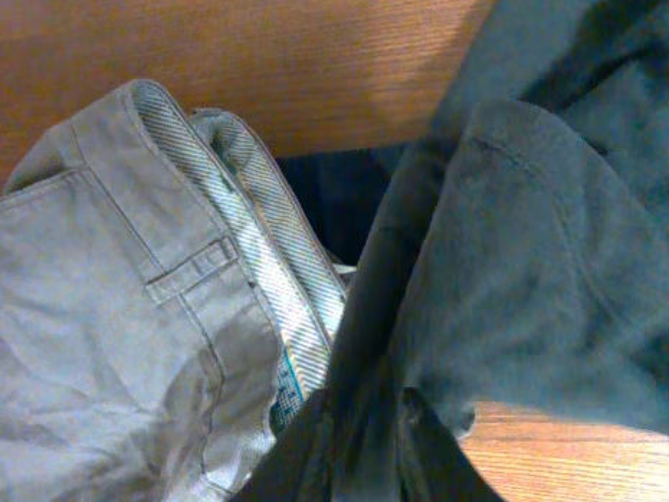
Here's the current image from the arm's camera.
* **lateral correction for the dark cloth at <590, 284>:** Right by 10.2 centimeters
* **the grey garment at <95, 325> sideways correction:** Left by 12.8 centimeters
